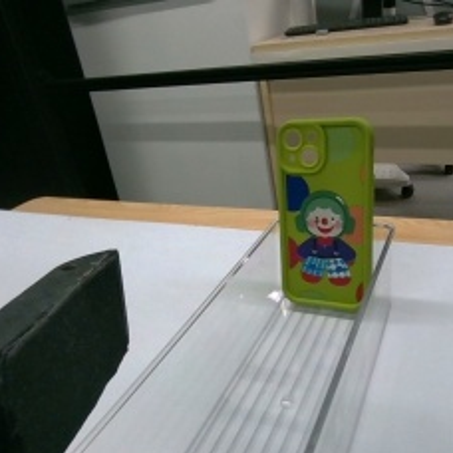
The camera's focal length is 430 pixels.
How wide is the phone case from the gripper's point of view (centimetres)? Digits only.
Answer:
7.4
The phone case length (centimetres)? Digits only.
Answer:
14.8
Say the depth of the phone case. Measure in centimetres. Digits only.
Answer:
32.4
